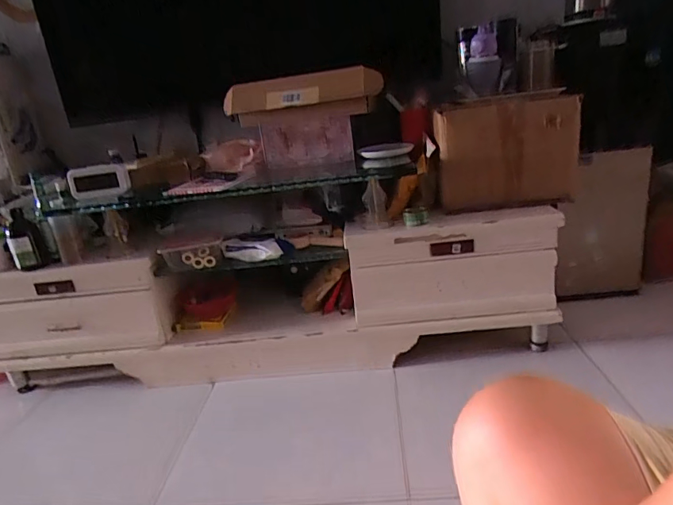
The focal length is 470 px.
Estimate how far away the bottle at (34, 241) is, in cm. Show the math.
Edges: (11, 208), (37, 269)
Physical span ≈ 17.6 cm
Span in pixels = √((37 - 11)² + (269 - 208)²) = 66 px
Depth = focal length × physical span / span in pixels = 470 × 17.6 / 66 = 125.3 cm
